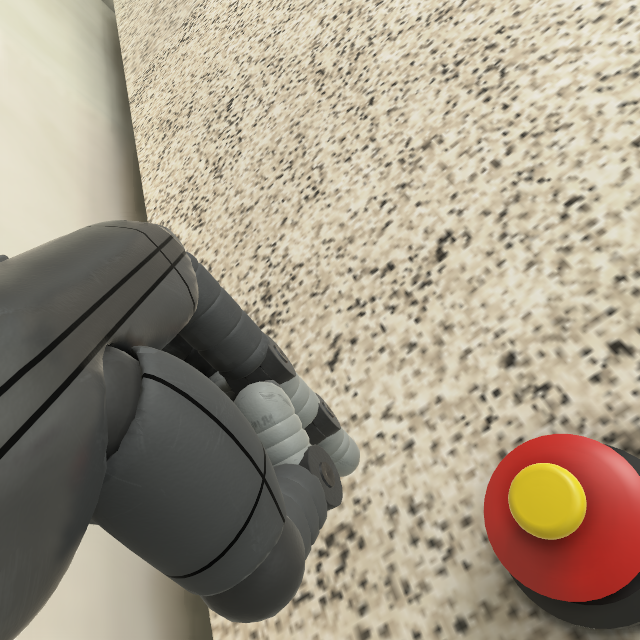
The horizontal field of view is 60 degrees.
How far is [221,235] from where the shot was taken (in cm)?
56.3

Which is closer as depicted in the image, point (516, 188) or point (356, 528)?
point (356, 528)

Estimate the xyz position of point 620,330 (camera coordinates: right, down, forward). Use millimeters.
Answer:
(155, 5, 287)

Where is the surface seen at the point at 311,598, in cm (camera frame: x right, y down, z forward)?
(-0.5, 16.1, 32.1)

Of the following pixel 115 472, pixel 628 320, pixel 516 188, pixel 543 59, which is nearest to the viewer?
pixel 115 472

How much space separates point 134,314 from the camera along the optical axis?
86mm

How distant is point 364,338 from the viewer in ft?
1.27

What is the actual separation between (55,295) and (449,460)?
0.894 feet

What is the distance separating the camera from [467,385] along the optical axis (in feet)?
1.06

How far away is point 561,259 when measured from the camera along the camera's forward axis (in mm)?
326

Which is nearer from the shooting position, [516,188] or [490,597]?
[490,597]

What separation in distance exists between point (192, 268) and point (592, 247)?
0.28m

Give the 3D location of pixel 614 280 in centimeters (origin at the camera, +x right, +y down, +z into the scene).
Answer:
(15.9, -2.1, 30.1)

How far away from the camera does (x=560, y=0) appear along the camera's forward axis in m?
0.43

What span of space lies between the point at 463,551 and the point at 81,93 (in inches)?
53.29

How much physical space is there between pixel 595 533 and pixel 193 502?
0.19m

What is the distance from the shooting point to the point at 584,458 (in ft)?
0.75

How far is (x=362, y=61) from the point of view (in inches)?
21.88

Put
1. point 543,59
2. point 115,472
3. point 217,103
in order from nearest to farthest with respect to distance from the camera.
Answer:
point 115,472 < point 543,59 < point 217,103

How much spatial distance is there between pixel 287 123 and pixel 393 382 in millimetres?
348

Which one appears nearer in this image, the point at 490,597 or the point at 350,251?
the point at 490,597

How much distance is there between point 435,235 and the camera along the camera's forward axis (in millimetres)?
392

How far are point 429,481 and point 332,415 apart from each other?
18.8cm
